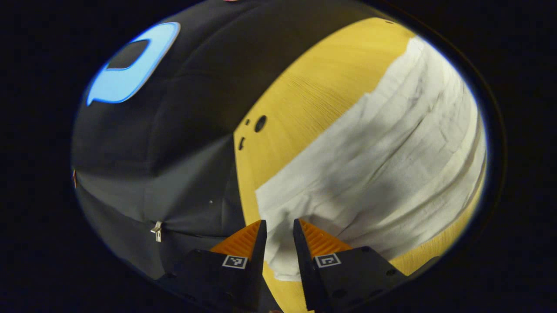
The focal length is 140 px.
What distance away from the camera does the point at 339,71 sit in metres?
0.202

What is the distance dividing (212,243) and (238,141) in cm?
47.7

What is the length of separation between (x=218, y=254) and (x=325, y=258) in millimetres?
69

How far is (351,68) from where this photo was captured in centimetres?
17.9

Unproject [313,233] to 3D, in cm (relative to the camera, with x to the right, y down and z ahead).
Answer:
(3.2, 7.8, 10.8)

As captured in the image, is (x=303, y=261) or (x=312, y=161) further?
(x=312, y=161)

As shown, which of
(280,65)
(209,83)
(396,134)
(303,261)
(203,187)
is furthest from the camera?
(203,187)

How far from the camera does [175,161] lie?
42.8 cm

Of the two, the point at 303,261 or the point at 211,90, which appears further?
the point at 211,90

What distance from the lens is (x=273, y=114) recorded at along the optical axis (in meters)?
0.332

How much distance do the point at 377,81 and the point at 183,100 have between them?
426 millimetres

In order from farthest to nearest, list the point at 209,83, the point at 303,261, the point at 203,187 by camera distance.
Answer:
the point at 203,187 > the point at 209,83 > the point at 303,261

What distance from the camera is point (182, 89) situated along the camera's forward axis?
9.66 inches

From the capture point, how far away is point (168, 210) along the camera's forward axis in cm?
39.0

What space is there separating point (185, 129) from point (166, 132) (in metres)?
0.068

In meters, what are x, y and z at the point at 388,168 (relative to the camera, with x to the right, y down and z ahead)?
(0.109, 0.011, 0.106)

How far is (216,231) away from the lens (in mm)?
471

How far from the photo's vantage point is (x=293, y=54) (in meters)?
0.307

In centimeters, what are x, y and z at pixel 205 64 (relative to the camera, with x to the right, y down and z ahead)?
(-17.5, -25.5, 22.3)

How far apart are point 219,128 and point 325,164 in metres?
0.432

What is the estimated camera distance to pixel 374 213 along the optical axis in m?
0.101

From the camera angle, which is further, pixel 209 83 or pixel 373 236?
pixel 209 83

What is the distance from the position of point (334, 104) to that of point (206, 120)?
387mm
